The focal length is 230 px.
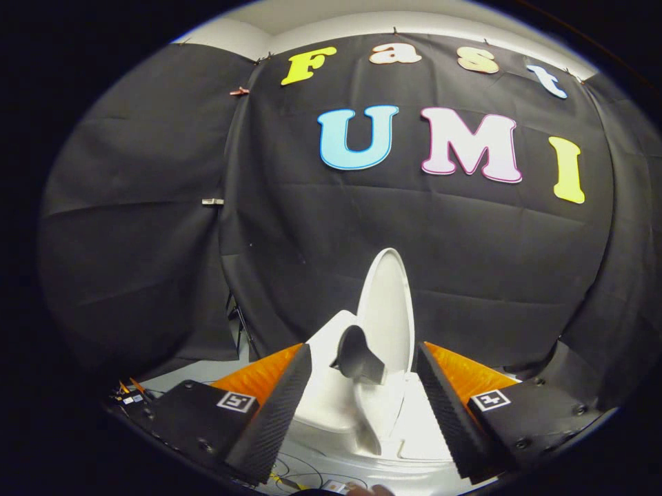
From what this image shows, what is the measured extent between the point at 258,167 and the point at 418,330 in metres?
1.052

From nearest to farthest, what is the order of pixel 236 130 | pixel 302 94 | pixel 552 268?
pixel 552 268 < pixel 302 94 < pixel 236 130

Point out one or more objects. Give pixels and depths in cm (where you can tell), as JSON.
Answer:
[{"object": "black cloth wall", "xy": [485, 275], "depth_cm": 63.7}, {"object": "toilet", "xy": [334, 393]}]

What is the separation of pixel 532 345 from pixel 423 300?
1.974 ft

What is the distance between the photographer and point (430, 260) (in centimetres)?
71.3

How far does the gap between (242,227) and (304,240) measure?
0.355 metres

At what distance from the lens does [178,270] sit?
905mm

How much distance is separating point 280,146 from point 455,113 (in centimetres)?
72.2

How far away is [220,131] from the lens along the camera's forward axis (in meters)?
0.906

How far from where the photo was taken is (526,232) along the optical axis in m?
0.550

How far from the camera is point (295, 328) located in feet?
3.366

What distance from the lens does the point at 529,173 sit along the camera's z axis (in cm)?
50.9

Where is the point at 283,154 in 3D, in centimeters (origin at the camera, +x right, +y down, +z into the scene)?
(-21.8, -45.4, 87.9)

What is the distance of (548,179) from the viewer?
1.561 feet

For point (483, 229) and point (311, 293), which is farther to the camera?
point (311, 293)

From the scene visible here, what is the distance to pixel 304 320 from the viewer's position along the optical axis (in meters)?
0.992

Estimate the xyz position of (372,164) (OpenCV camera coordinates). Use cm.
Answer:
(13.4, -34.1, 74.0)

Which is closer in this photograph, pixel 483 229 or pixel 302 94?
pixel 483 229
